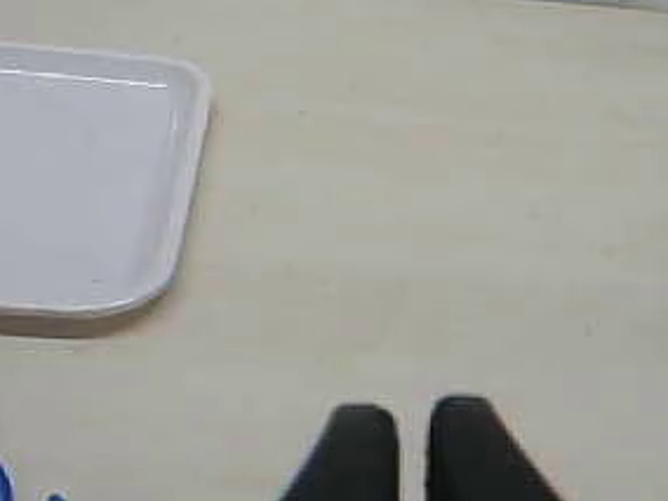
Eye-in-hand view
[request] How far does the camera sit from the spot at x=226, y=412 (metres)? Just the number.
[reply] 0.396
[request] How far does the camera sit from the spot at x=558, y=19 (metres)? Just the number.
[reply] 0.688
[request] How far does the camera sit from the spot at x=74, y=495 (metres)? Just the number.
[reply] 0.362
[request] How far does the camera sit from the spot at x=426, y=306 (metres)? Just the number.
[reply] 0.453
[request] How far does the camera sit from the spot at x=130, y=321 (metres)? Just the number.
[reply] 0.430
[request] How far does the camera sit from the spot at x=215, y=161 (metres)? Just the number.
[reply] 0.523
